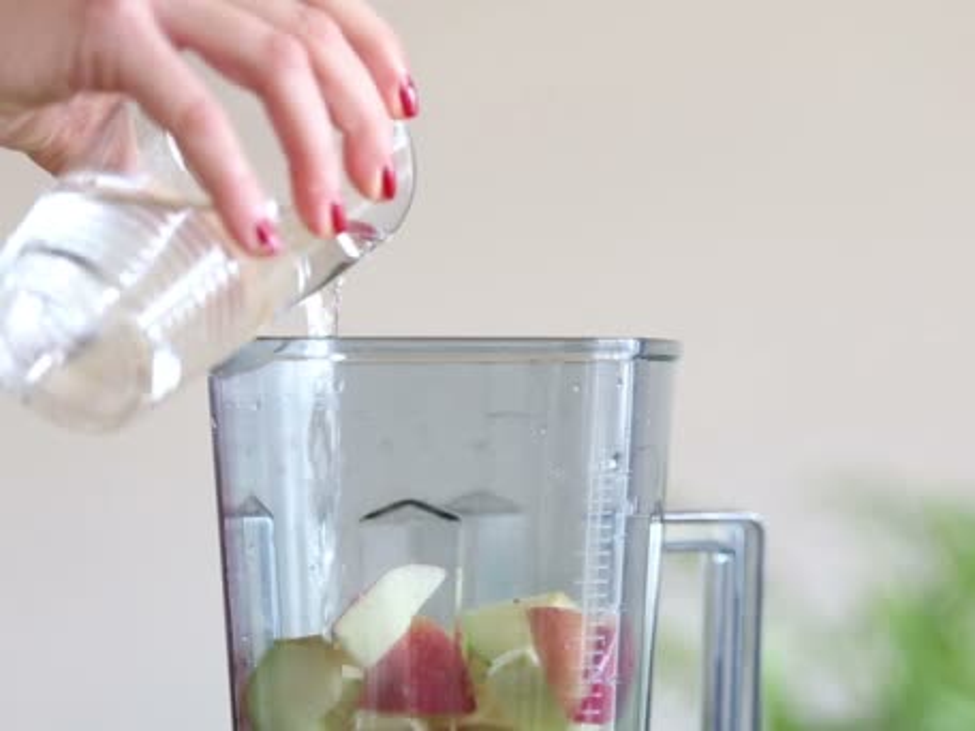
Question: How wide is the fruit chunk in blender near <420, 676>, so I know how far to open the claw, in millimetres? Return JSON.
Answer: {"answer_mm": 33}

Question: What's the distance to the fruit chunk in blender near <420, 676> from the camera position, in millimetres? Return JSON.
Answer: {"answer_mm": 860}

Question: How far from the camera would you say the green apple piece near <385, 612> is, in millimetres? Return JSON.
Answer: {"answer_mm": 869}

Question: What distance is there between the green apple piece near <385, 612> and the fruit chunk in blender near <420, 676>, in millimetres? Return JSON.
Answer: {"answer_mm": 24}

